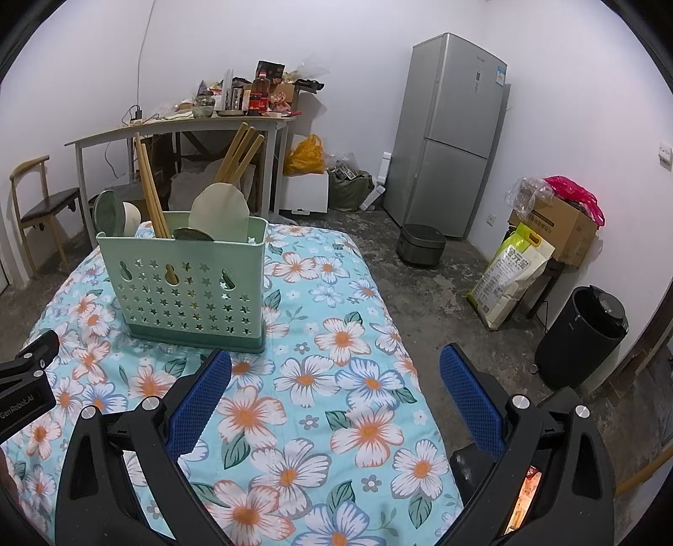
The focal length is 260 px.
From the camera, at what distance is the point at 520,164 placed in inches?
55.26

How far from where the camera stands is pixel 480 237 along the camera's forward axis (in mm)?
1913

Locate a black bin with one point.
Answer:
[585, 336]

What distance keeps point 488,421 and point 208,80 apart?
2512 mm

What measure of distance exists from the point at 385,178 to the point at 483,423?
224.0cm

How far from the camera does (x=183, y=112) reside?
1.288 m

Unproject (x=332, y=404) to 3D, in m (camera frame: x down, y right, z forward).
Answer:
(0.121, -0.001, 0.228)

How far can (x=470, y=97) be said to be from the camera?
1.320m

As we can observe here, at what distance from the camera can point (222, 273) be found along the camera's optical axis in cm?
21.1

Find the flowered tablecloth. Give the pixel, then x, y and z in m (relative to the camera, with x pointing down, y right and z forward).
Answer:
[337, 378], at (0.103, 0.004, 0.253)

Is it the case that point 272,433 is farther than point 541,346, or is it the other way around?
point 541,346

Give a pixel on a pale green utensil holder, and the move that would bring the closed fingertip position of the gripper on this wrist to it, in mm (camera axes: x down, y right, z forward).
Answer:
(189,282), offset (-33, -132, 80)

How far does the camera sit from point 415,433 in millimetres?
211

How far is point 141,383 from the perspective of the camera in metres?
0.194

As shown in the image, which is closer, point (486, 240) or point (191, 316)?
point (191, 316)

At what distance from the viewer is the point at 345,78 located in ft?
5.519

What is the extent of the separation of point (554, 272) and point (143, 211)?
7.561 ft

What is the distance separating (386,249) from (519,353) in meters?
1.021

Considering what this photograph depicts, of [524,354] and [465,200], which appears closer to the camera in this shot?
[524,354]

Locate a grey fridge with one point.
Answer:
(450,135)

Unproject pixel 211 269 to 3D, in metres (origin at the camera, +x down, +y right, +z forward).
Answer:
(-0.008, -0.105, 0.205)
